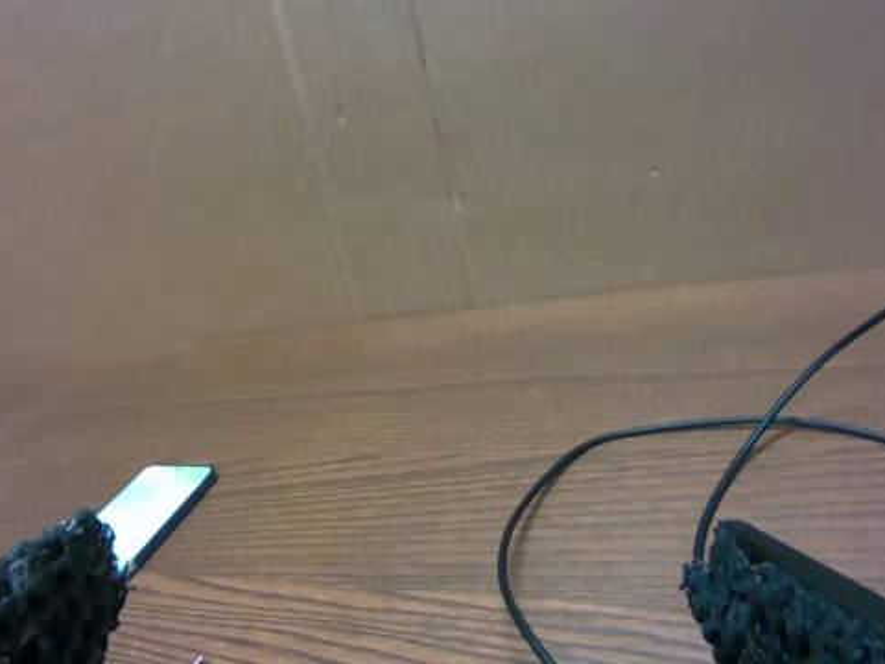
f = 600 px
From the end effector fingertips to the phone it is 41 cm.
